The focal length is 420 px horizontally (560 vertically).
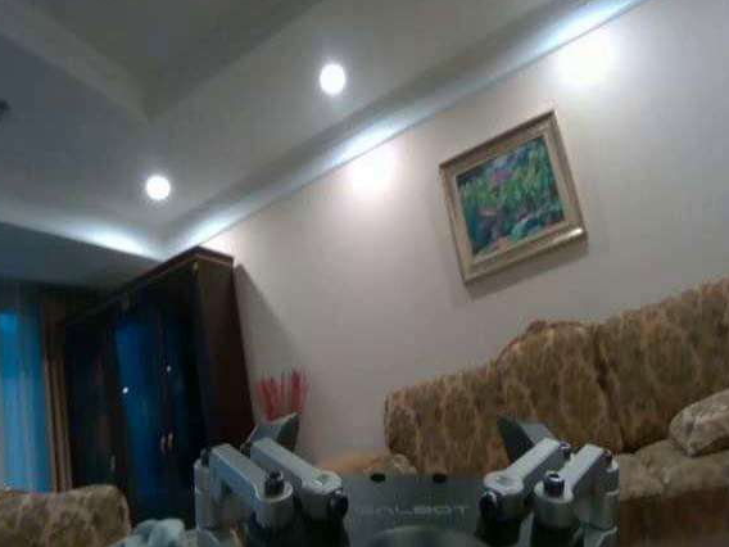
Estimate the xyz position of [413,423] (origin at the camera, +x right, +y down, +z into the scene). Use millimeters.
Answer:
(306, 692, 2543)

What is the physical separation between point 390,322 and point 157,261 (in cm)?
221.1

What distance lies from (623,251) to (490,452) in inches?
49.16

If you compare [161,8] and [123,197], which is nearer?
[161,8]

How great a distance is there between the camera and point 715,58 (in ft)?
7.977

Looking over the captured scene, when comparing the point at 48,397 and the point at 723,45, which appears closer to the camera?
the point at 723,45

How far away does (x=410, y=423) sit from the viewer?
2.550 m

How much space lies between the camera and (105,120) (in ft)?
8.552

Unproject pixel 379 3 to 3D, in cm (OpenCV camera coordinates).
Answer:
(8.8, -117.6, 244.9)

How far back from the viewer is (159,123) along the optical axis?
2.758 metres

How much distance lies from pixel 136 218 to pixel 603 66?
3.683 m

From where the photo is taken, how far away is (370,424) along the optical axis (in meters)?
2.987

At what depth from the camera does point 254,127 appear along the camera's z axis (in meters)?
3.061

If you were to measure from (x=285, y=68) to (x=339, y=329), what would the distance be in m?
1.413

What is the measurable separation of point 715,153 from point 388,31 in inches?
79.71

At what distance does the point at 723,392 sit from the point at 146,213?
400.6 centimetres

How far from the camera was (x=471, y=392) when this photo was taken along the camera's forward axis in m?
2.468

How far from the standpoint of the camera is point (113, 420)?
336.5cm

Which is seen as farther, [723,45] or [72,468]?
[72,468]

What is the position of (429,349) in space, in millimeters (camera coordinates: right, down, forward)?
(454, 400, 2890)

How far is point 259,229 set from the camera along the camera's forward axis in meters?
3.540
